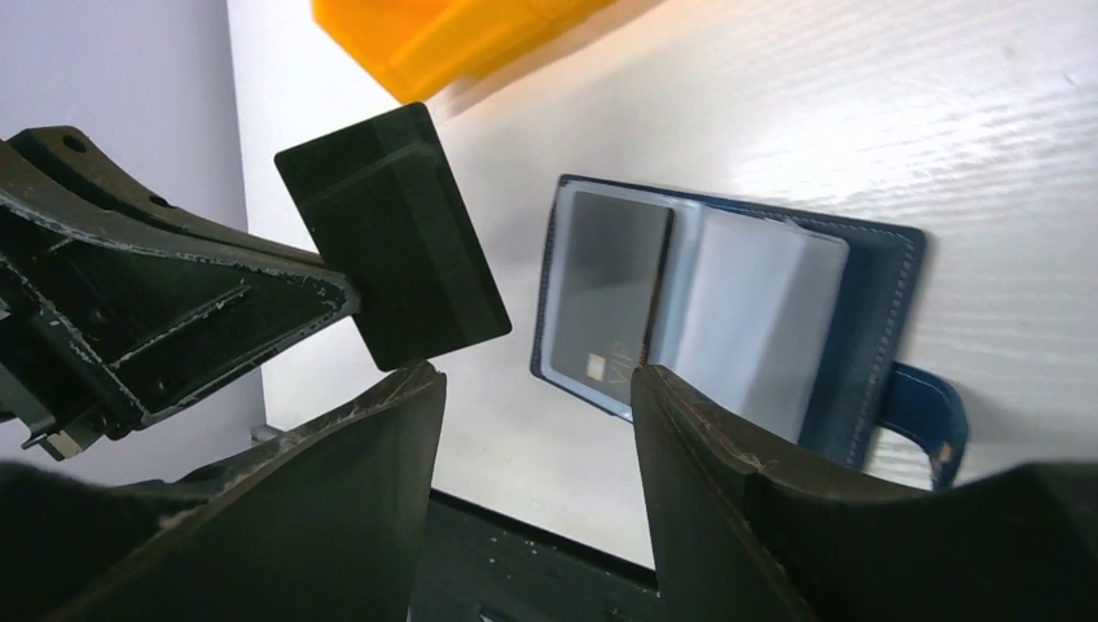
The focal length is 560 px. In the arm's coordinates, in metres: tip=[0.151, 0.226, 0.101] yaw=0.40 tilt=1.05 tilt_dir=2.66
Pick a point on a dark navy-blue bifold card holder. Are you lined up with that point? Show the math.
Dark navy-blue bifold card holder: pixel (870, 391)
Going straight down, the gripper lands at: (718, 336)
Gap right in the image ≈ 0.052 m
Gap up in the image ≈ -0.010 m
Image right, in the arm's axes = (cos(yaw), sin(yaw)) = (cos(0.40), sin(0.40)) = (0.921, 0.389)
Image up, in the arm's axes = (-sin(yaw), cos(yaw)) = (-0.389, 0.921)
Move = gap right × image right + gap up × image up = 0.052 × (0.921, 0.389) + (-0.010) × (-0.389, 0.921) = (0.052, 0.011) m
Goal = tip + move = (0.151, 0.226) + (0.052, 0.011) = (0.203, 0.237) m
Distance to move = √(0.052² + 0.011²) = 0.053 m
Lined up (within 0.02 m)? 0.053 ≥ 0.02, so no
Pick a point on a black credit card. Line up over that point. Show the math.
Black credit card: pixel (619, 230)
Going straight down, the gripper lands at: (718, 336)
Gap right in the image ≈ -0.050 m
Gap up in the image ≈ 0.041 m
Image right, in the arm's axes = (cos(yaw), sin(yaw)) = (cos(0.40), sin(0.40)) = (0.921, 0.389)
Image up, in the arm's axes = (-sin(yaw), cos(yaw)) = (-0.389, 0.921)
Move = gap right × image right + gap up × image up = -0.050 × (0.921, 0.389) + 0.041 × (-0.389, 0.921) = (-0.062, 0.018) m
Goal = tip + move = (0.151, 0.226) + (-0.062, 0.018) = (0.089, 0.244) m
Distance to move = √((-0.062)² + 0.018²) = 0.065 m
Lined up before moving (within 0.02 m)? 0.065 ≥ 0.02, so no
